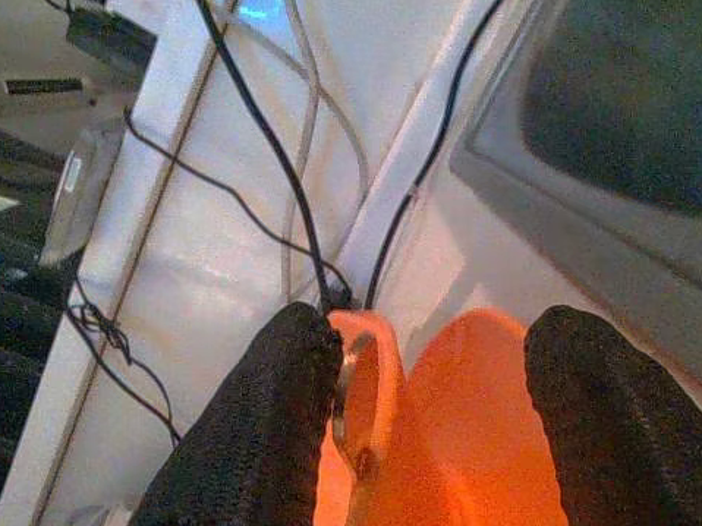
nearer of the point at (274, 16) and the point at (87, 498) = The point at (274, 16).
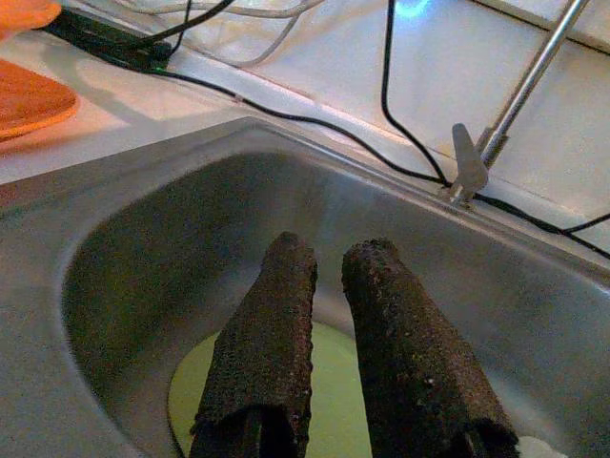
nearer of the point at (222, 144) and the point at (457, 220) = The point at (222, 144).
